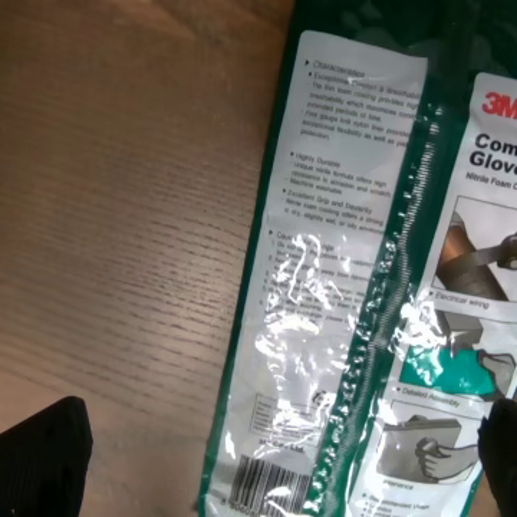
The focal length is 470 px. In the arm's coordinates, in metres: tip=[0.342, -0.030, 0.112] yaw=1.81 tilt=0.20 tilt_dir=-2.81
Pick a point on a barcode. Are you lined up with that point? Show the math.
Barcode: pixel (267, 488)
Where the gripper would land: (285, 274)
Error right in the picture ~ -0.008 m
Error up in the picture ~ -0.110 m
Picture right, in the arm's axes = (cos(yaw), sin(yaw)) = (cos(1.81), sin(1.81)) = (-0.237, 0.972)
Picture up, in the arm's axes = (-sin(yaw), cos(yaw)) = (-0.972, -0.237)
Move = error right * picture right + error up * picture up = -0.008 * (-0.237, 0.972) + (-0.110) * (-0.972, -0.237) = (0.109, 0.018) m
New position = tip + move = (0.342, -0.030) + (0.109, 0.018) = (0.451, -0.012) m
Distance to move = sqrt(0.109**2 + 0.018**2) = 0.110 m
Lined up (within 0.02 m)? 0.110 >= 0.02, so no
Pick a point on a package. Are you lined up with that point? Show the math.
Package: pixel (455, 101)
Where the gripper would land: (285, 274)
Error right in the picture ~ 0.064 m
Error up in the picture ~ 0.071 m
Picture right, in the arm's axes = (cos(yaw), sin(yaw)) = (cos(1.81), sin(1.81)) = (-0.237, 0.972)
Picture up, in the arm's axes = (-sin(yaw), cos(yaw)) = (-0.972, -0.237)
Move = error right * picture right + error up * picture up = 0.064 * (-0.237, 0.972) + 0.071 * (-0.972, -0.237) = (-0.084, 0.045) m
New position = tip + move = (0.342, -0.030) + (-0.084, 0.045) = (0.258, 0.015) m
Distance to move = sqrt((-0.084)**2 + 0.045**2) = 0.095 m
Lined up (within 0.02 m)? 0.095 >= 0.02, so no
